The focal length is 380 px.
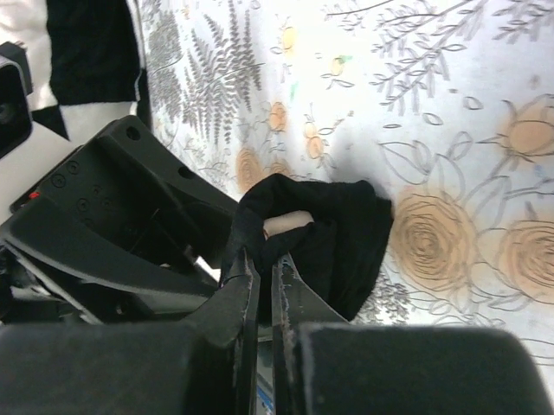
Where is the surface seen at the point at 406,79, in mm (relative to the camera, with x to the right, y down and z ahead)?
(49, -48, 143)

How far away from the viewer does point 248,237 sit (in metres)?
0.136

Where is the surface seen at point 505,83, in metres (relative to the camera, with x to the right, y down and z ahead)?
(0.069, -0.038, 0.114)

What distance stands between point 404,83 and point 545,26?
0.048 meters

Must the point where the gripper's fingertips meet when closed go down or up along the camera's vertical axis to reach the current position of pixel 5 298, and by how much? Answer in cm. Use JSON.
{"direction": "down", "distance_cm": 3.9}

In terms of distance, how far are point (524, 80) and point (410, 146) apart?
0.044m

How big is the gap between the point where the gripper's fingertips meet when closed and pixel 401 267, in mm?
59

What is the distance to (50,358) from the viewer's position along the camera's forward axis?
0.106 feet

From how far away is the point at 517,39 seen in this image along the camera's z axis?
109 millimetres

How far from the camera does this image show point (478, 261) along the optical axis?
0.429ft

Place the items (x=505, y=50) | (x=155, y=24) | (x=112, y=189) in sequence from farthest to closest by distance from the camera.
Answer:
(x=155, y=24) > (x=112, y=189) > (x=505, y=50)

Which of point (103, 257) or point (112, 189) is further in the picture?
point (112, 189)

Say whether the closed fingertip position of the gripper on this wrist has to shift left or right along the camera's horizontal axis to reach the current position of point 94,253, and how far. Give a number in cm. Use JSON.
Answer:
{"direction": "left", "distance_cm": 7.0}

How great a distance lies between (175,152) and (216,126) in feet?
0.393

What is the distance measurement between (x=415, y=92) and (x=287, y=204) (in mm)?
65

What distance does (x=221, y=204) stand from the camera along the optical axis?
0.614ft

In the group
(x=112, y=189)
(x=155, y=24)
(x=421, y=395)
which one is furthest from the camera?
(x=155, y=24)

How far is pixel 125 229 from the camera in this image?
0.188 m

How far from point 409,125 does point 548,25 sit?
52 mm

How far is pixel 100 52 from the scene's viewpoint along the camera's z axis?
1.370 feet

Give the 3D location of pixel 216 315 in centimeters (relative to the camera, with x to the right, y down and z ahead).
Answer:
(-1.4, 2.4, 8.3)

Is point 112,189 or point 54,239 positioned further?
point 112,189

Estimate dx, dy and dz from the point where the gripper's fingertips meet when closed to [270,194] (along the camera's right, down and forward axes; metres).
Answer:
(0.001, -0.025, 0.003)

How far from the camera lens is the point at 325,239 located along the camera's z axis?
0.152 meters

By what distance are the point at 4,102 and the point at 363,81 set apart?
0.152 metres

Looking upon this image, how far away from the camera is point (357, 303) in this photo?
174 mm

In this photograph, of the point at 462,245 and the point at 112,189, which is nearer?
the point at 462,245
